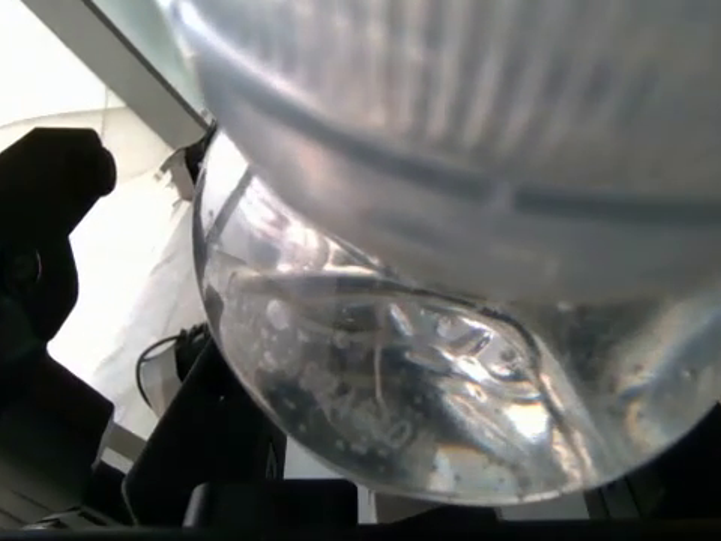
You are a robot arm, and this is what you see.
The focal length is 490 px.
Between pixel x=45, y=203 and pixel x=89, y=495, which is nearer the lens?
Answer: pixel x=45, y=203
How much distance separates the camera from pixel x=72, y=468? In metres, please. Number only.
Answer: 0.240
what is distance of pixel x=42, y=412 to the camera
In metres, please. Number only.
Answer: 0.225
For this image, determine the depth of pixel x=35, y=167. In metres, please. Number only.
Answer: 0.172
From this vantage point, how far off is pixel x=47, y=441? In metres, please. Number only.
Answer: 0.229
Estimate how far from the lens pixel x=80, y=517 is. In metres, please. Number only.
Answer: 0.264
